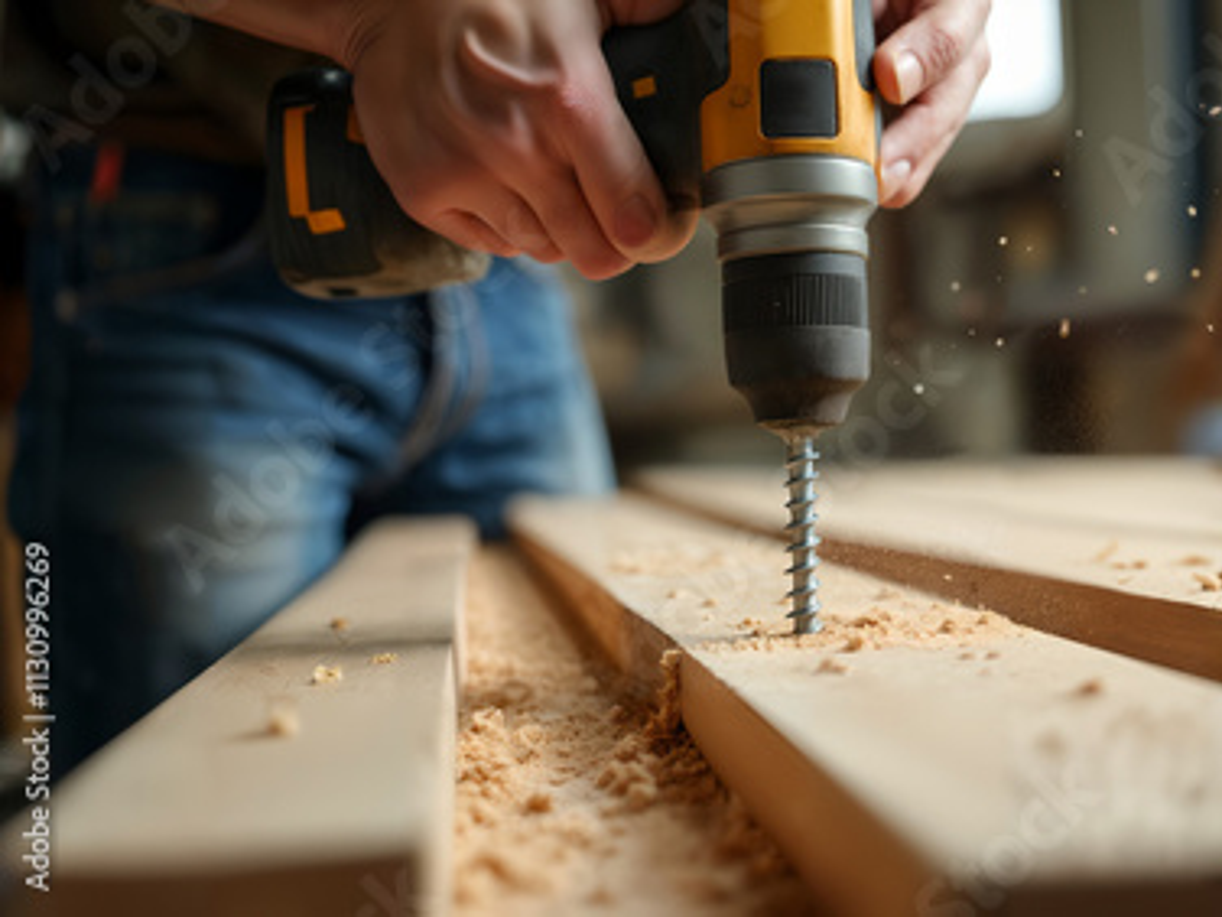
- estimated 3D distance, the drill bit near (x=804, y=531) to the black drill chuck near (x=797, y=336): 60 mm
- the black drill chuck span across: 40 mm
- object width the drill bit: 9 mm
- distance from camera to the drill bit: 455 mm
